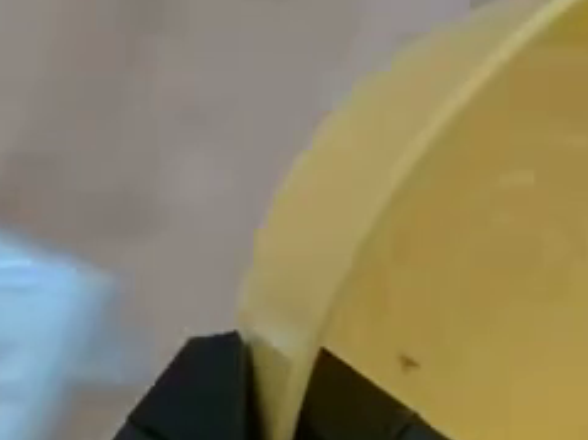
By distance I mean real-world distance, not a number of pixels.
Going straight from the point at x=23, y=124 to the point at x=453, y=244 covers 283 millimeters.
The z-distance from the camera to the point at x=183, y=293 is 345 millimeters.
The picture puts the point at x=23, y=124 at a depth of 368 millimeters.
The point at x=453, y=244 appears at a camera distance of 137 millimeters.
